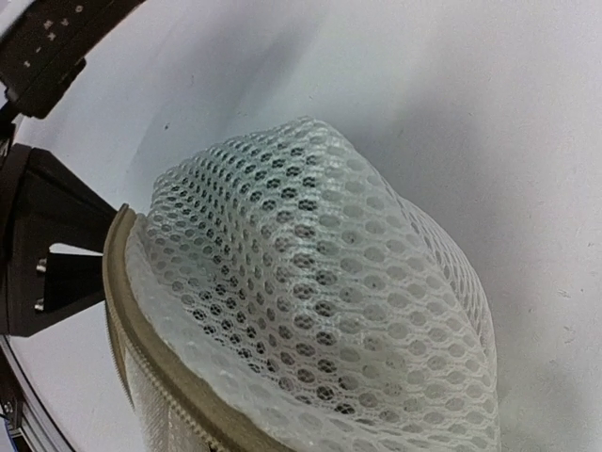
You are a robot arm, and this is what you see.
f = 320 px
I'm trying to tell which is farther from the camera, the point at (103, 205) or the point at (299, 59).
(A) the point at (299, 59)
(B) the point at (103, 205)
(A)
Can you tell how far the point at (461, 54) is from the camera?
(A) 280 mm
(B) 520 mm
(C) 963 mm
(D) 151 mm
(D)
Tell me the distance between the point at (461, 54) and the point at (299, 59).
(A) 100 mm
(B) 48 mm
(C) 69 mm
(A)
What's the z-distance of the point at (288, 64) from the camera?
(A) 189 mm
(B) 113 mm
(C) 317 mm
(A)
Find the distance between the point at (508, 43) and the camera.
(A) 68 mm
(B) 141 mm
(B)
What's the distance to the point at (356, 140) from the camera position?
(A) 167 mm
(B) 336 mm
(A)
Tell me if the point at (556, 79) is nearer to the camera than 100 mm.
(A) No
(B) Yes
(A)
